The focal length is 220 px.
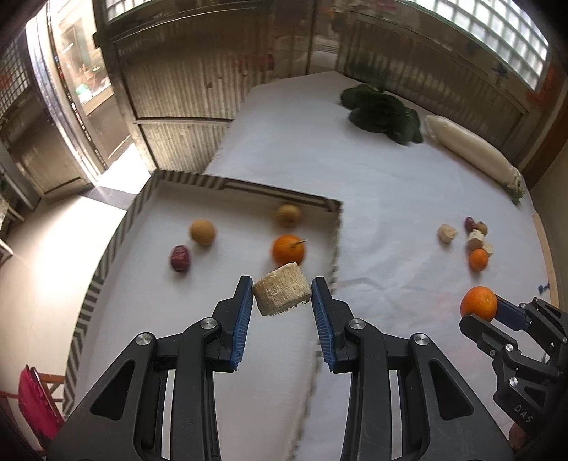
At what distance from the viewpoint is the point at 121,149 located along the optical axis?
145.5 centimetres

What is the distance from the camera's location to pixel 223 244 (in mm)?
221

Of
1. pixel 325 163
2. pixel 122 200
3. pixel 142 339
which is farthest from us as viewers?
pixel 122 200

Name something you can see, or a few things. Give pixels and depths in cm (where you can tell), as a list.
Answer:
- orange (287, 249): 19.0 cm
- brown round fruit (288, 214): 21.9 cm
- white radish (468, 152)
- chevron-edged tray (106, 255): 17.2 cm
- dark red date (180, 257): 19.4 cm

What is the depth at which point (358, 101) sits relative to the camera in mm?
341

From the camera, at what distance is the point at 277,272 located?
0.354 ft

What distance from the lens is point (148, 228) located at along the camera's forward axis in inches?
8.84

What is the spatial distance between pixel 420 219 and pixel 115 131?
209.6cm

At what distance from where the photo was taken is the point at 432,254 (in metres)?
0.228

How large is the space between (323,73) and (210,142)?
1.744ft

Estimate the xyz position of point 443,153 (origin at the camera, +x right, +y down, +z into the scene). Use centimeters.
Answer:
(33.9, -16.4, 34.2)

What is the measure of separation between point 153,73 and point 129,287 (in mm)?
785

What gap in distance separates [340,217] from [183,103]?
0.771 metres

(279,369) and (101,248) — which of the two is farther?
(101,248)

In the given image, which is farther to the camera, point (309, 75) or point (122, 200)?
point (122, 200)

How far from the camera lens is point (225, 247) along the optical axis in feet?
0.720

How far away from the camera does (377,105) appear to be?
32.8 cm

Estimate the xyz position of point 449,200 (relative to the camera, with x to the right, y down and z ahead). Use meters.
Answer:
(0.274, -0.051, 0.277)
